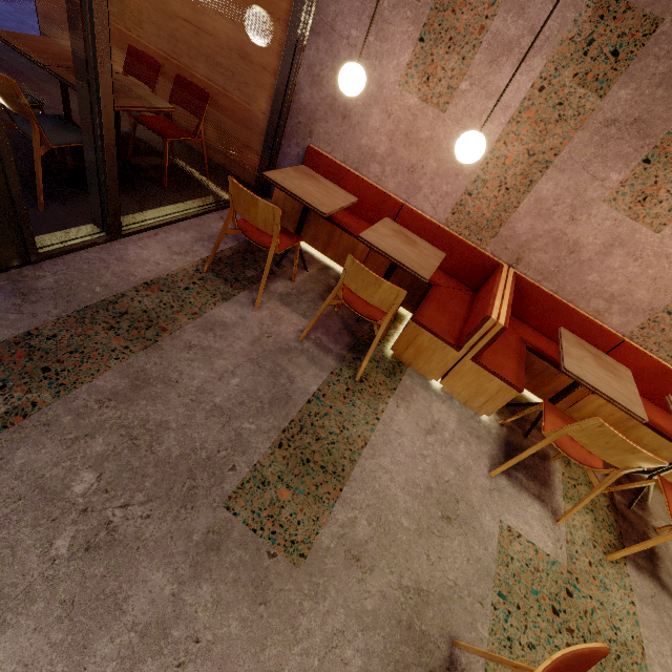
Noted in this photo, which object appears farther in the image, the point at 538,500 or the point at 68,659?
the point at 538,500

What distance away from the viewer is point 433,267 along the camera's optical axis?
8.86ft

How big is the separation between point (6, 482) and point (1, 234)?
58.5 inches

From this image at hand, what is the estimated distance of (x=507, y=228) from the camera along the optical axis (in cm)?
316

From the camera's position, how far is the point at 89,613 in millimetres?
1281

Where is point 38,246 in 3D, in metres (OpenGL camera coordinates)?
(-2.03, 0.61, -2.29)

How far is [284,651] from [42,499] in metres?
1.22

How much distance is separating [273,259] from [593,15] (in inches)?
117

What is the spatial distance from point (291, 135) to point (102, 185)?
2.09 m

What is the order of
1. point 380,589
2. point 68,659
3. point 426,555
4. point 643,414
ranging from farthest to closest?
point 643,414 > point 426,555 > point 380,589 > point 68,659

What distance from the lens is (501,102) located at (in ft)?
9.01

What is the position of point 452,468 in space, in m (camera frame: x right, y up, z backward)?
(0.82, -0.94, -2.38)

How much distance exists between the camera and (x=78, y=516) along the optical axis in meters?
1.46

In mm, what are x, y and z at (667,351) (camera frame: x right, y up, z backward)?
(3016, -139, -3059)

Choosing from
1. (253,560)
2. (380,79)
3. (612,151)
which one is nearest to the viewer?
(253,560)

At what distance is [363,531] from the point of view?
1862 mm

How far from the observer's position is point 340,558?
173 cm

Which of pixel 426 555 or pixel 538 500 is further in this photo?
pixel 538 500

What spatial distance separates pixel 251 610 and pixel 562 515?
2.27 m

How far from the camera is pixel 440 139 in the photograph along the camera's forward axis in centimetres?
306

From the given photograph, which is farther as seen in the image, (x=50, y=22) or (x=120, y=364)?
(x=50, y=22)

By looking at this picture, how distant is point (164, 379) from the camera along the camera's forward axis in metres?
2.04

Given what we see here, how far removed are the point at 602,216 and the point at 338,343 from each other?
244 centimetres
